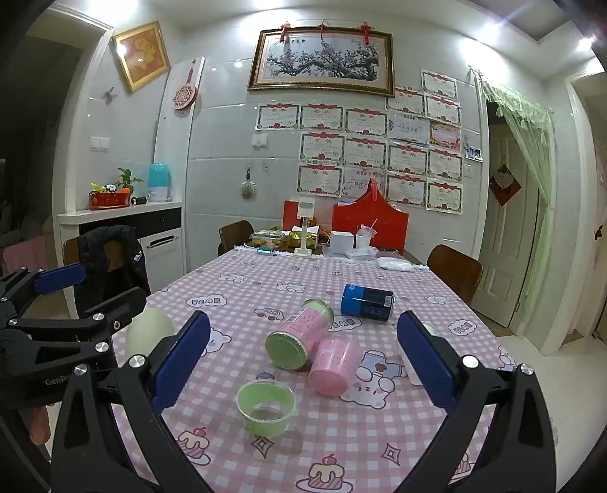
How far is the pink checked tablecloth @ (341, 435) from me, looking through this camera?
Approximately 202 millimeters
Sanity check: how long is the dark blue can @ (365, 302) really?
Approximately 110 millimeters
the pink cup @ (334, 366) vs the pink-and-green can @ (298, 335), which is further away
The pink-and-green can
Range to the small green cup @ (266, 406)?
Approximately 241 millimeters
